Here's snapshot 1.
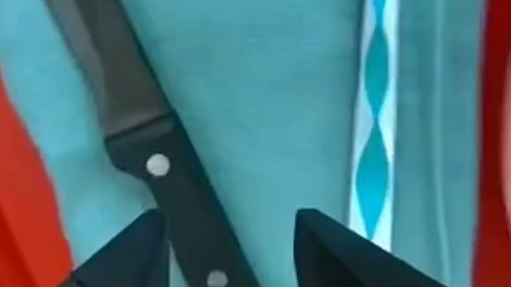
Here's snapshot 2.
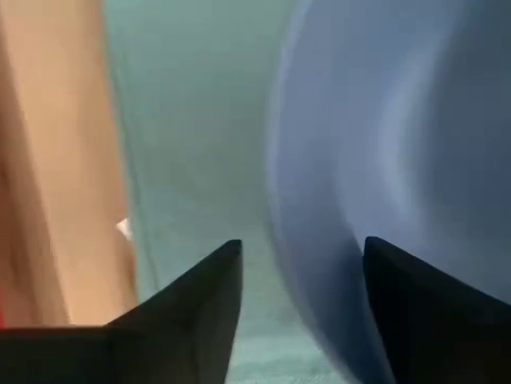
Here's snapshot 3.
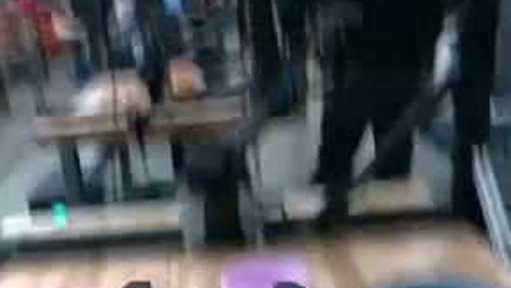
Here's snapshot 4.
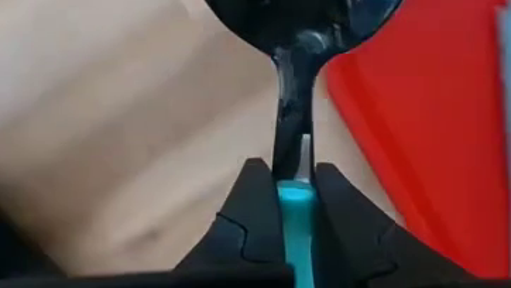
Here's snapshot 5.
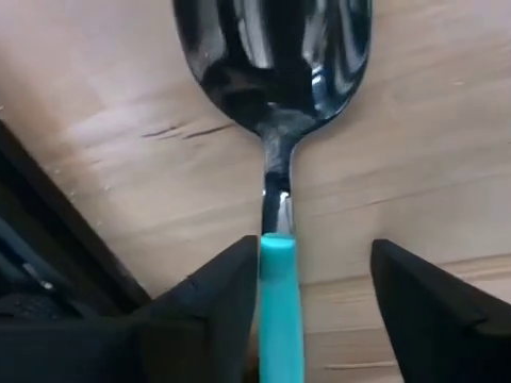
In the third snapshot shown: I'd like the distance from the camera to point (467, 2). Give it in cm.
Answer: 82.4 cm
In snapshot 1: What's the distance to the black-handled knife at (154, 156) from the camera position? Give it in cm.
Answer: 14.8 cm
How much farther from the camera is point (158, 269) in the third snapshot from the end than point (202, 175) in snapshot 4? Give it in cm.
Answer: 52.7 cm
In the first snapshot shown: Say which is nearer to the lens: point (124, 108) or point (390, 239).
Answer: point (124, 108)
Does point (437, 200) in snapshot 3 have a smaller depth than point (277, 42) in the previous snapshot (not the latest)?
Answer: no
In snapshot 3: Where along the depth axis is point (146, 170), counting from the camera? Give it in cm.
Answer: 307.2 cm
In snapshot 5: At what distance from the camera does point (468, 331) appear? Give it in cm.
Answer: 5.5 cm
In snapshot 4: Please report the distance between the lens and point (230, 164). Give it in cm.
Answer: 30.2 cm
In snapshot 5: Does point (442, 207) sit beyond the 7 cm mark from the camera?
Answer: yes
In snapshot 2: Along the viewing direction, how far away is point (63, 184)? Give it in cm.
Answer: 16.7 cm
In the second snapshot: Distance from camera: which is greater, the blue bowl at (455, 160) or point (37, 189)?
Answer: point (37, 189)
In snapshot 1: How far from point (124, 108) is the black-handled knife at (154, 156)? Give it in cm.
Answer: 1.5 cm
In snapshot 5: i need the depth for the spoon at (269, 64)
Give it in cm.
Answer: 8.9 cm
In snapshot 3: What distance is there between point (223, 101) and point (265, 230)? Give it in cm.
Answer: 125.5 cm
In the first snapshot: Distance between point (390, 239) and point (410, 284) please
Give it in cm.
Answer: 9.4 cm
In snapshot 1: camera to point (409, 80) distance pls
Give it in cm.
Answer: 15.1 cm
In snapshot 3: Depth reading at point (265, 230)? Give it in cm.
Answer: 90.4 cm
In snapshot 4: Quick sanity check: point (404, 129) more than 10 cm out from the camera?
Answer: yes
